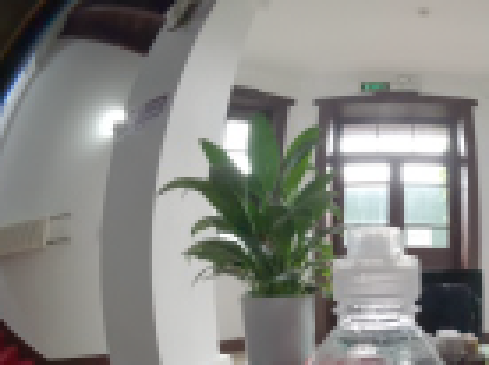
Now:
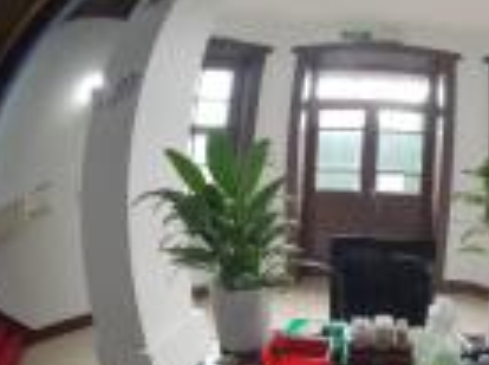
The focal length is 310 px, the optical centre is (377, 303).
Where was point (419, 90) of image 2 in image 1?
[440, 141]
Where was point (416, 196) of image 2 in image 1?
[445, 249]
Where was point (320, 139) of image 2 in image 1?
[346, 195]
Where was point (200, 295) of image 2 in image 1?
[228, 349]
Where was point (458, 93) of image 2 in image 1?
[478, 140]
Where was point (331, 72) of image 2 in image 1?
[353, 126]
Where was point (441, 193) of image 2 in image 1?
[470, 244]
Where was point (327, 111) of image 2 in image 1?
[352, 166]
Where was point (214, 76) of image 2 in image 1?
[238, 127]
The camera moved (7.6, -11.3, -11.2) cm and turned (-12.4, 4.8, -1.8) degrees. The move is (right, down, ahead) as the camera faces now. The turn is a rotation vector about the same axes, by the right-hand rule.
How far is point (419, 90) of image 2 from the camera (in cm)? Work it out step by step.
Match in image 1: (440, 141)
Lens distortion: too large to triangulate
Estimated depth ≈ 316.1 cm
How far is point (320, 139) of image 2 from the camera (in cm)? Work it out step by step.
Match in image 1: (346, 195)
Lens distortion: too large to triangulate
Estimated depth ≈ 342.3 cm
